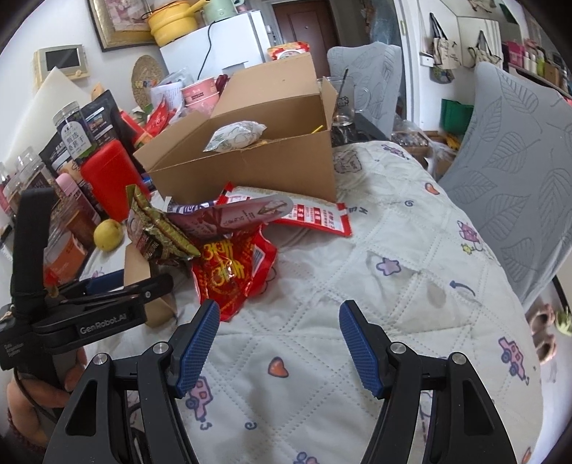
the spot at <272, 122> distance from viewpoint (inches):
16.1
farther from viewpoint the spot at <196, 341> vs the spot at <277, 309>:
spot at <277, 309>
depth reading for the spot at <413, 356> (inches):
2.6
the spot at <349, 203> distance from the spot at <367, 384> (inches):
7.9
